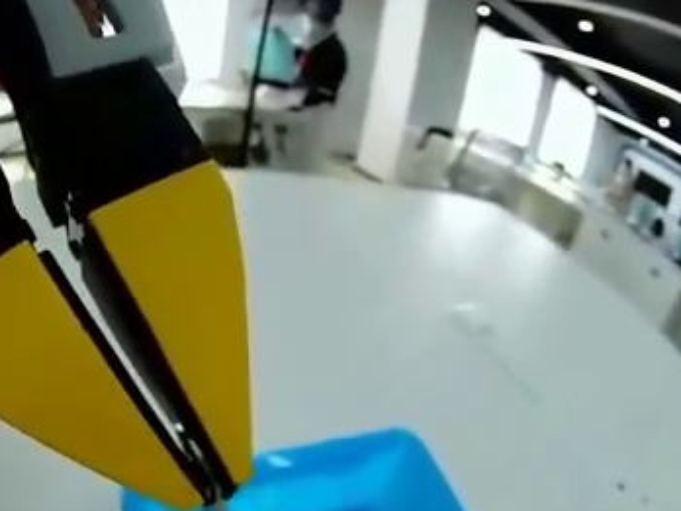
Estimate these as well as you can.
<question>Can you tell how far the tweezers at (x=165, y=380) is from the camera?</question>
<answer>The tweezers at (x=165, y=380) sits about 0.060 m away.</answer>
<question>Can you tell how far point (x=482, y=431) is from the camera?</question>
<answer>Point (x=482, y=431) sits about 0.268 m away.</answer>
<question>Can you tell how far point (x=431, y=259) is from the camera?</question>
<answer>Point (x=431, y=259) sits about 0.534 m away.</answer>
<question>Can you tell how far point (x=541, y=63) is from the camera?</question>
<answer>Point (x=541, y=63) sits about 3.926 m away.</answer>
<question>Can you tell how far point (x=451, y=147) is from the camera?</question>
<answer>Point (x=451, y=147) sits about 2.975 m away.</answer>
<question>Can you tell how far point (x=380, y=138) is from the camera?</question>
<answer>Point (x=380, y=138) sits about 3.589 m away.</answer>
